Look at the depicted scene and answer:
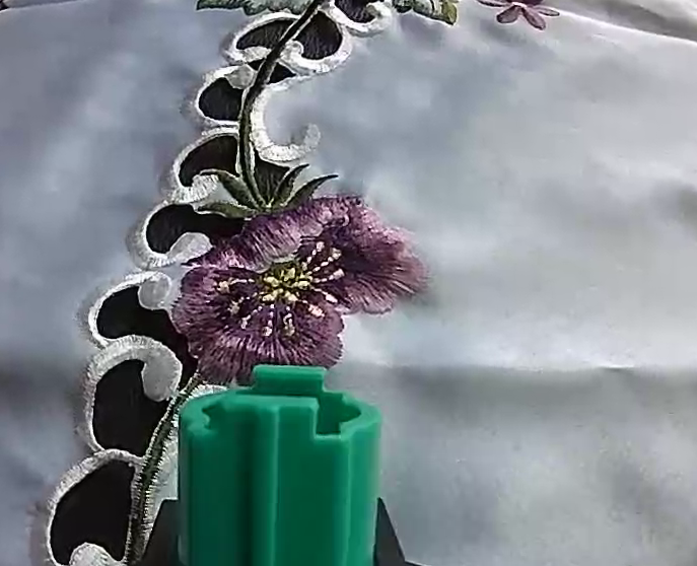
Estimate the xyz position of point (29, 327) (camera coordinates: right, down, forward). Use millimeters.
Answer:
(-79, 10, 140)

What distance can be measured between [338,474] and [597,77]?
171mm

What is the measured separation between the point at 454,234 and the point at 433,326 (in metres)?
0.027

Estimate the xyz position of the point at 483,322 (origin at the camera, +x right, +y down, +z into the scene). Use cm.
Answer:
(3.2, 0.9, 14.3)

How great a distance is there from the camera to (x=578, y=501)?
0.395 ft

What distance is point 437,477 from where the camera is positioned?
12.4cm

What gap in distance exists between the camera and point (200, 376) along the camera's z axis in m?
0.135

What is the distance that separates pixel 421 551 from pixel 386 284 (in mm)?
62

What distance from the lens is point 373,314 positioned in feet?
0.473

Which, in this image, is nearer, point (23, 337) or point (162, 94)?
point (23, 337)

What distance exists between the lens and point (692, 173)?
0.559 feet

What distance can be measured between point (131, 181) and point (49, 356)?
5.6 cm

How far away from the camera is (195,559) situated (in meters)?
0.075

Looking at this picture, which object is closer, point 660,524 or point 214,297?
point 660,524

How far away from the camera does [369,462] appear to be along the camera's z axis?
82mm

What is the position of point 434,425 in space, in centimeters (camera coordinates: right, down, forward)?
(1.9, 3.0, 13.0)

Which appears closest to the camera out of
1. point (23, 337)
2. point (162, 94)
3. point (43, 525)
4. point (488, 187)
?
point (43, 525)

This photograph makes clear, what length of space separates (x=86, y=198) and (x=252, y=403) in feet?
0.363

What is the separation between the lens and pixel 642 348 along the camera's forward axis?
0.140 meters

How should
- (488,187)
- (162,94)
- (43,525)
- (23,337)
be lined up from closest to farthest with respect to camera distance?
(43,525) < (23,337) < (488,187) < (162,94)

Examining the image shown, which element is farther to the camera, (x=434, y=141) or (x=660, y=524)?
(x=434, y=141)

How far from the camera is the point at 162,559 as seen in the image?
8.7cm
